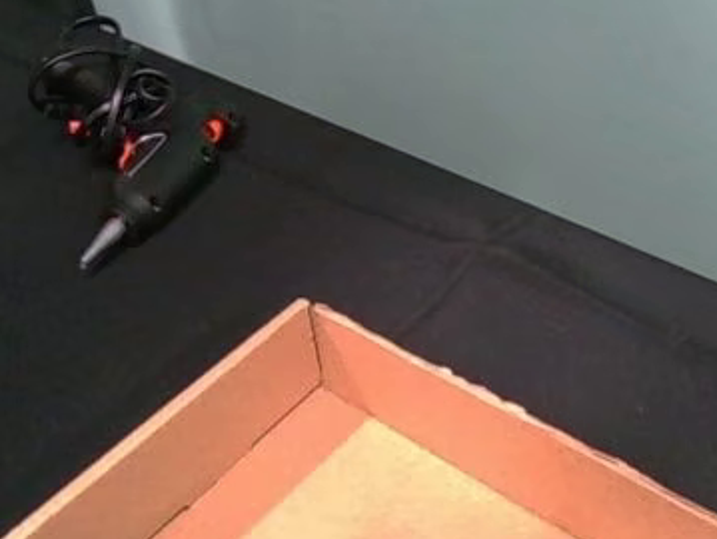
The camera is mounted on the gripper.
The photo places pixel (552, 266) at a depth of 327 millimeters.
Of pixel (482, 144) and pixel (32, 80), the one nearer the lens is pixel (32, 80).
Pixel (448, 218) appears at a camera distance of 355 millimeters.
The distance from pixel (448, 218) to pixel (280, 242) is 76 millimeters.
